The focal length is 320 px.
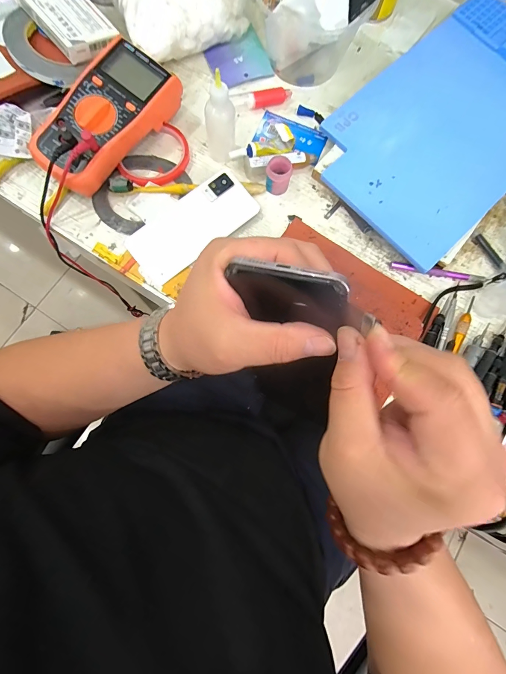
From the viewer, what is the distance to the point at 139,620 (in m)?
0.188

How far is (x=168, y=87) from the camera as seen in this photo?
37.7 cm

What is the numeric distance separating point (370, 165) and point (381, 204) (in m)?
0.053

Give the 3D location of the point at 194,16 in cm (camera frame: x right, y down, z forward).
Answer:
(-7.2, -39.0, 39.4)

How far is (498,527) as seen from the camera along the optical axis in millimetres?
341

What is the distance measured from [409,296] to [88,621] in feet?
1.317

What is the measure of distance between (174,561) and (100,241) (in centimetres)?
34.3

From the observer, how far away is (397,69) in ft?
1.382

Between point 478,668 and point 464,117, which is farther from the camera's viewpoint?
point 464,117

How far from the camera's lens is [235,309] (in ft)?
0.634

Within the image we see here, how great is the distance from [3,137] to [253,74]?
326mm

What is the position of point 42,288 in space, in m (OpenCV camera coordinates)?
(-0.775, -0.180, 1.190)

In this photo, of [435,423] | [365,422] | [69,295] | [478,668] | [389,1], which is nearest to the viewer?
[435,423]

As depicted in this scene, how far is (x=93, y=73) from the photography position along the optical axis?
1.205ft

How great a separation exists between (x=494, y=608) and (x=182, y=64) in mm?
1634

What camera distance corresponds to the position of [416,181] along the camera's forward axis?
39.3 cm

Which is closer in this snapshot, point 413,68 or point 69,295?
point 413,68

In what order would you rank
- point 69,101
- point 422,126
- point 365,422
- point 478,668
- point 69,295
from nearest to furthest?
point 365,422 < point 478,668 < point 69,101 < point 422,126 < point 69,295

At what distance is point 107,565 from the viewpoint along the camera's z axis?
0.202m

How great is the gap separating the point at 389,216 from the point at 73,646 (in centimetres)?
44.9

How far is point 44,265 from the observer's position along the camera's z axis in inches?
48.18

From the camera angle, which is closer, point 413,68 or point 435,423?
point 435,423

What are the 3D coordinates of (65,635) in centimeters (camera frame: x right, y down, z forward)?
(-9.5, 15.1, 16.3)
